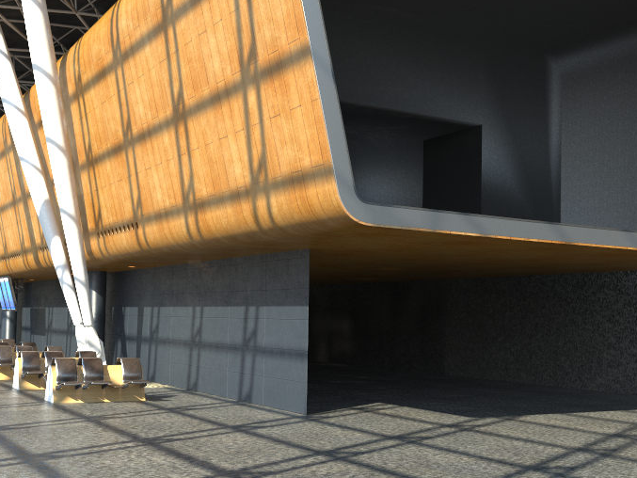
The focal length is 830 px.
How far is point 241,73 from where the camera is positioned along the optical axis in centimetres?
1276

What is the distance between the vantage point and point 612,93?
830 inches

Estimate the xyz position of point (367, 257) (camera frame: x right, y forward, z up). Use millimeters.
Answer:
(987, 16998, -379)

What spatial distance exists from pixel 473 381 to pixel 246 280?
1034 centimetres

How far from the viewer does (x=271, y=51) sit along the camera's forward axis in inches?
470

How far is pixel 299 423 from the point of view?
13.7m

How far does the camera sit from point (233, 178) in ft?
44.5

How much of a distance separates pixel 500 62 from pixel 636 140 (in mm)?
3755

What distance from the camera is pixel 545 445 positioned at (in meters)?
12.1

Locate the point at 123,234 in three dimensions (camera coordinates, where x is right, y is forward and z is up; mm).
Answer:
(-4368, 18379, 98)

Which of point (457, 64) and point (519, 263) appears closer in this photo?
point (519, 263)

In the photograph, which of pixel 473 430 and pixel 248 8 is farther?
pixel 473 430

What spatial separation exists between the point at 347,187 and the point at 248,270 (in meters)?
6.27

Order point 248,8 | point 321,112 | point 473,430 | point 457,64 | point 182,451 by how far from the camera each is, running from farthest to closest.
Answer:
point 457,64 → point 473,430 → point 248,8 → point 321,112 → point 182,451

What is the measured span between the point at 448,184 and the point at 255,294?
7.12m

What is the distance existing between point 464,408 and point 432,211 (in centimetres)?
628

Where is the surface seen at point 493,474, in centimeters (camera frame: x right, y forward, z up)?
(201, 959, -272)

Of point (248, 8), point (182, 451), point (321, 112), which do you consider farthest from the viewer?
point (248, 8)

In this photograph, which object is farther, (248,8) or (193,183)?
(193,183)

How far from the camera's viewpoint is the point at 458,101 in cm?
2045

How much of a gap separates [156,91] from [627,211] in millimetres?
11675

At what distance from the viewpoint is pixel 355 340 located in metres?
32.0

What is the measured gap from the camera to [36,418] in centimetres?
1334
